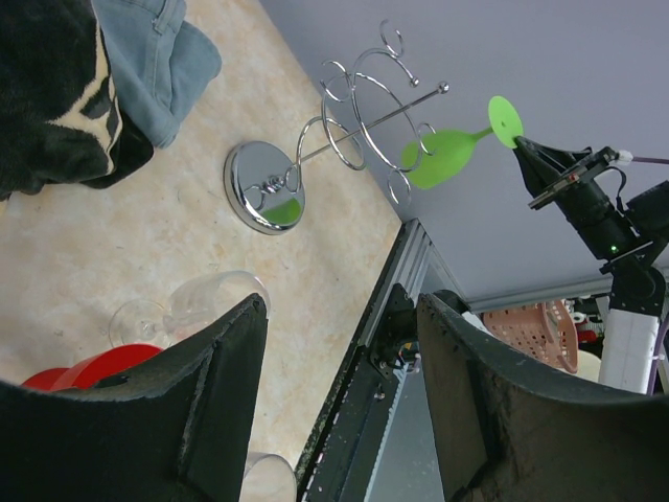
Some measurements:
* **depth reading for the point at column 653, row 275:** 510 mm
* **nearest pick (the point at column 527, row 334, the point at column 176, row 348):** the point at column 176, row 348
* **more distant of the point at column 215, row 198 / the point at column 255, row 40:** the point at column 255, row 40
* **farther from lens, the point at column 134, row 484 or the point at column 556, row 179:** the point at column 556, row 179
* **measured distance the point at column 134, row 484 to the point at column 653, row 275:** 620 mm
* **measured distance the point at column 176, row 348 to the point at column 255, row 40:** 729 mm
